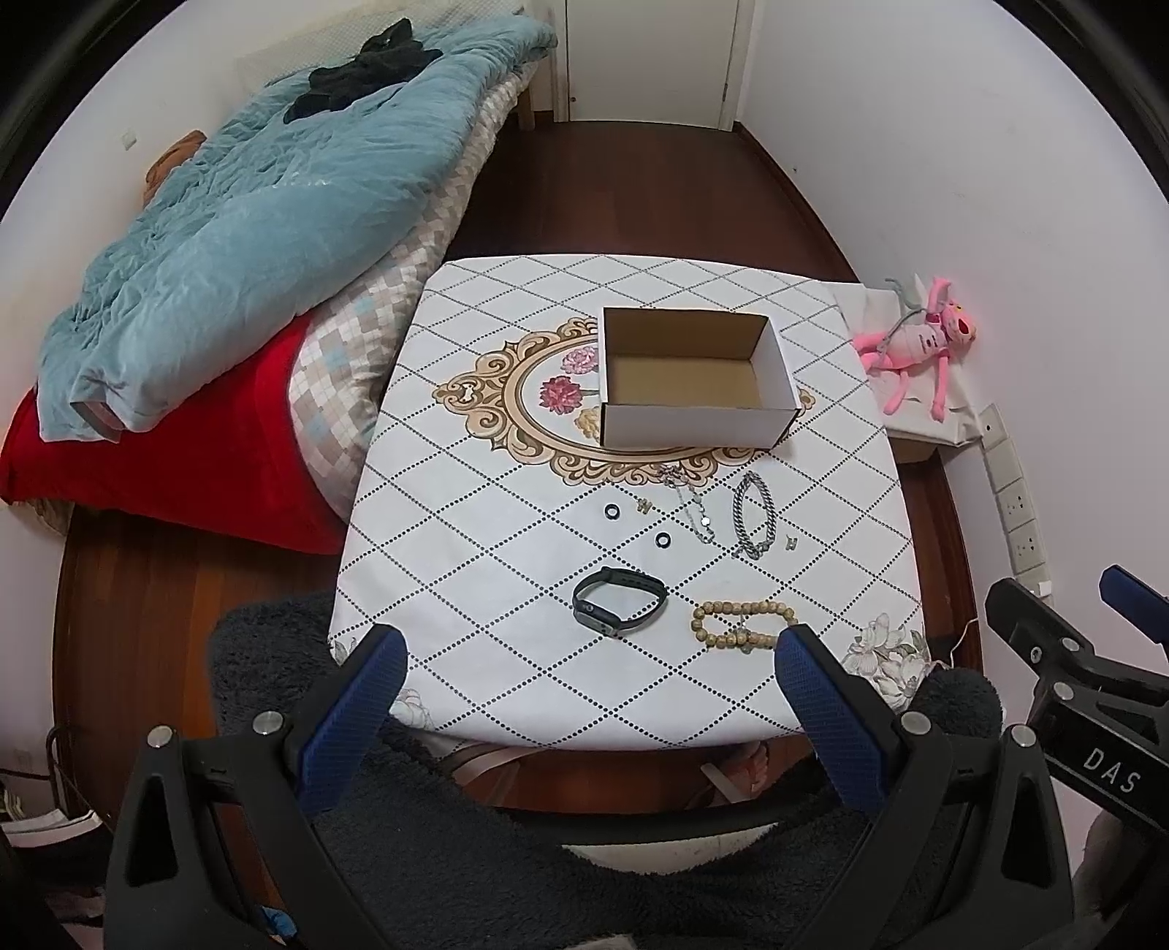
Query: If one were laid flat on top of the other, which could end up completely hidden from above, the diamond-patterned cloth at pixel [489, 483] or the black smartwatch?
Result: The black smartwatch.
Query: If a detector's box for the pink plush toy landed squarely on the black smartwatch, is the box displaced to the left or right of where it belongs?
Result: Left.
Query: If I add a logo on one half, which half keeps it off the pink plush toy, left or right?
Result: Left.
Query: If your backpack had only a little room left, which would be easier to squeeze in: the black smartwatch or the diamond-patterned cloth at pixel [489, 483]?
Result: The black smartwatch.
